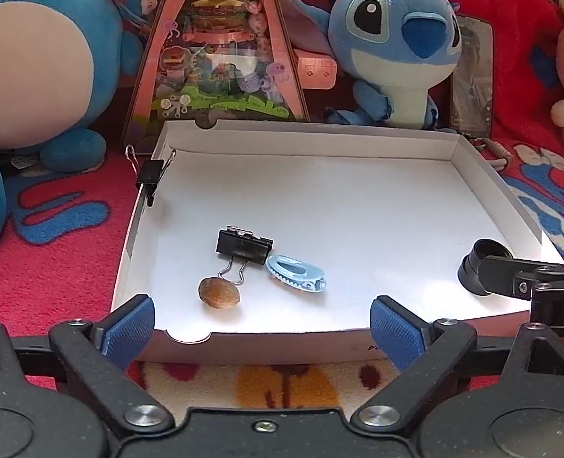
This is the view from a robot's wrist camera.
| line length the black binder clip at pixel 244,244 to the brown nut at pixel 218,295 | 4.4 centimeters |
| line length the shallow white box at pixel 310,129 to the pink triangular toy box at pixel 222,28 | 12.2 centimeters |
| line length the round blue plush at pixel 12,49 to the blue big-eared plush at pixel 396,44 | 32.2 centimeters |
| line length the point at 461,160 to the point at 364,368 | 26.2 centimeters |
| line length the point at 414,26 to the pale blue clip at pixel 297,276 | 24.6 centimeters |
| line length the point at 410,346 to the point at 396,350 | 0.9 centimeters |
